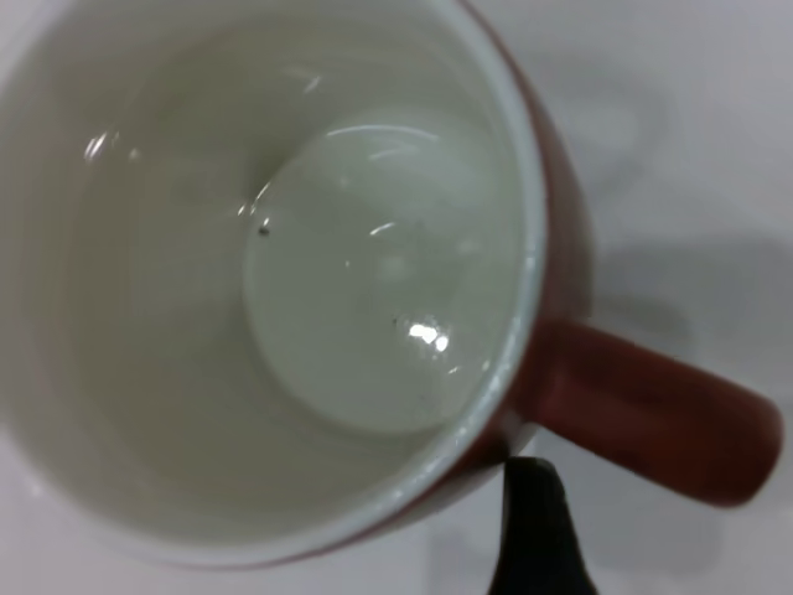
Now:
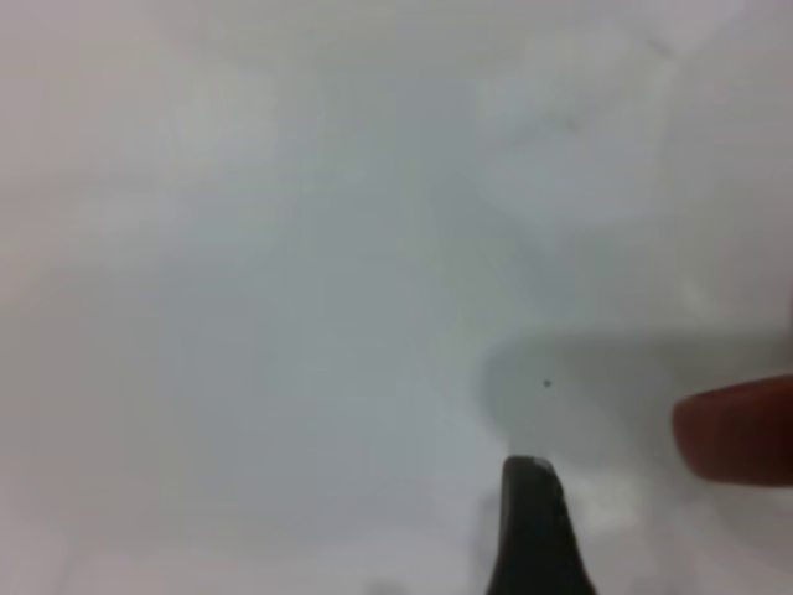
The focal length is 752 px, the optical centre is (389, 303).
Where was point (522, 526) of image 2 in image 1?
on the gripper
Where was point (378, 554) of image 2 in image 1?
out of view
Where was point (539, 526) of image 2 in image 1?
on the gripper
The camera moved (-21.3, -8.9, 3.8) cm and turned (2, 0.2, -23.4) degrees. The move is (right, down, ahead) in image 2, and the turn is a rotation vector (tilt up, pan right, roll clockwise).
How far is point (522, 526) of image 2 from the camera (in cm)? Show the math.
In image 1: it moves with the camera, so can't triangulate
Depth by eye ≈ 10.1 cm
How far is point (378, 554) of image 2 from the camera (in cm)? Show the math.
In image 1: out of view, so can't triangulate
Depth by eye ≈ 16.4 cm
